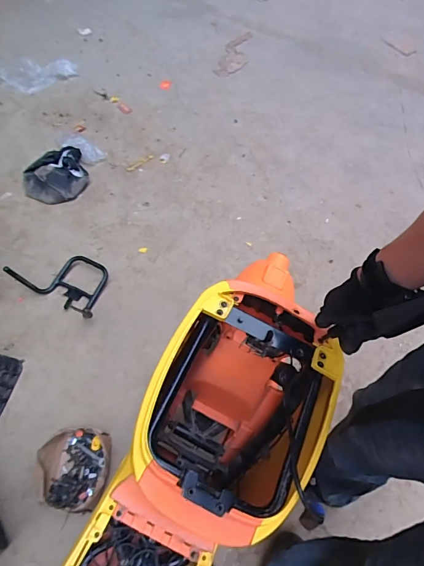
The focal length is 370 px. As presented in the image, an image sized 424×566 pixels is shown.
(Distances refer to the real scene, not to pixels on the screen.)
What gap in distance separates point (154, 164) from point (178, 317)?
2.653ft

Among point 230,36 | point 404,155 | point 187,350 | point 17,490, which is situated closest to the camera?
point 187,350

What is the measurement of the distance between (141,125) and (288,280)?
52.66 inches

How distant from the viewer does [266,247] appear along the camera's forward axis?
143.2 cm

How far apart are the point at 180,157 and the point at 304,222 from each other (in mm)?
662

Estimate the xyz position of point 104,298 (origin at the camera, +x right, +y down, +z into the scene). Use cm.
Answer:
(-37.7, 5.5, 128.3)

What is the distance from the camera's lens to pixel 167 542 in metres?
0.71

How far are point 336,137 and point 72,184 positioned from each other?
4.106ft

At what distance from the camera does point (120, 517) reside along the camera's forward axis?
0.72 m

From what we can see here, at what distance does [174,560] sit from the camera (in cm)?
74.5

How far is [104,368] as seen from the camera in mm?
1174

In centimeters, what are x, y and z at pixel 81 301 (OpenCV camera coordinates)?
(-46.5, 6.7, 130.0)

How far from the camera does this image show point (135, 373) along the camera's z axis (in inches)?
46.14

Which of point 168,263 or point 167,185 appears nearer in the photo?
point 168,263

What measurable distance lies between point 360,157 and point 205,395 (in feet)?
4.75

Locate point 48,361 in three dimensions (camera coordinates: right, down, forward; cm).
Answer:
(-52.8, 25.3, 117.8)

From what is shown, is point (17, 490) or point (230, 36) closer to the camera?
point (17, 490)

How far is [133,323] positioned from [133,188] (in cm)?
66.1

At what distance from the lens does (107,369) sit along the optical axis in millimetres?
1173

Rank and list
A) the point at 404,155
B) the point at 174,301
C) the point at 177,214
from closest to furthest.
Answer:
the point at 174,301
the point at 177,214
the point at 404,155

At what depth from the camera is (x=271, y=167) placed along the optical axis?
1.69 meters

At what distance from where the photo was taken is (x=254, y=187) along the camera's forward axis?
1.61 m
